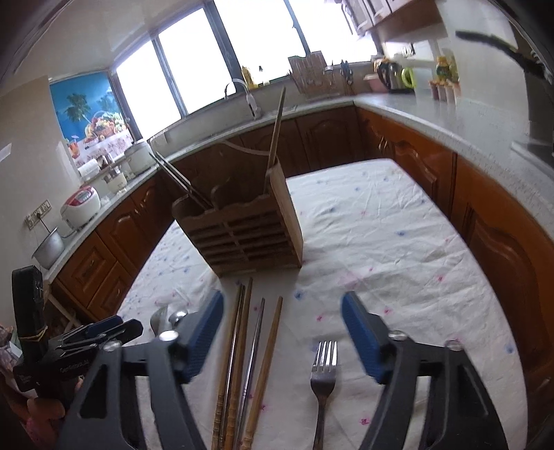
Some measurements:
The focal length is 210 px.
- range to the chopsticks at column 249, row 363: 20.2cm
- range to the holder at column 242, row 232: 25.9cm
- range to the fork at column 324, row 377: 16.1cm
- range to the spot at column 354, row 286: 23.7cm
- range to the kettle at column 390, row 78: 89.9cm
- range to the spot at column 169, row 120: 172.3cm
